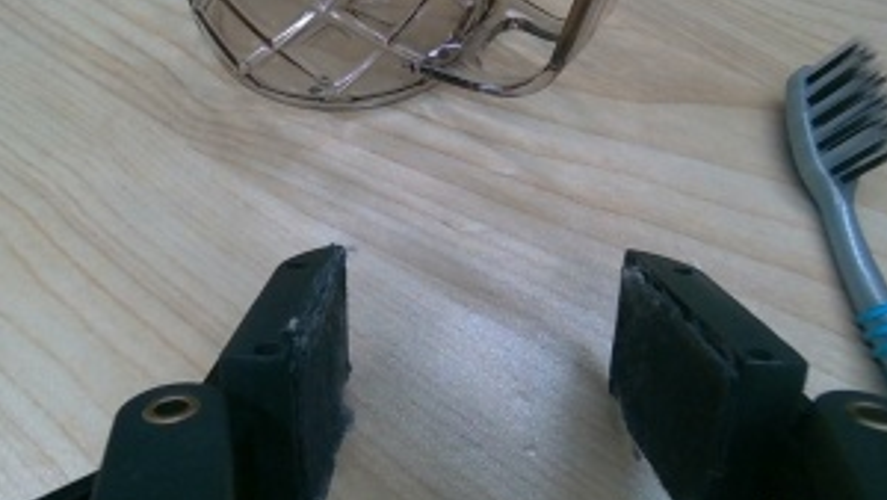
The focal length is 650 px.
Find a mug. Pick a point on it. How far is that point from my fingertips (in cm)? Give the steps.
Where the fingertips would meet: at (481, 315), depth ≈ 11.2 cm
Mug: at (350, 13), depth ≈ 12.1 cm
Forward = object depth - fingertip depth = 12.1 - 11.2 = 0.9 cm
Right of the fingertips ≈ -2.4 cm
Down from the fingertips ≈ -5.6 cm
Distance = √(forward² + right² + down²) = √(0.9² + (-2.4)² + (-5.6)²) = 6.2 cm
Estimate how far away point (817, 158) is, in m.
0.126
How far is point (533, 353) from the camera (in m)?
0.114
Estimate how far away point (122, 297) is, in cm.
11.9
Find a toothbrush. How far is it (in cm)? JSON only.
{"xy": [844, 119], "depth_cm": 12.4}
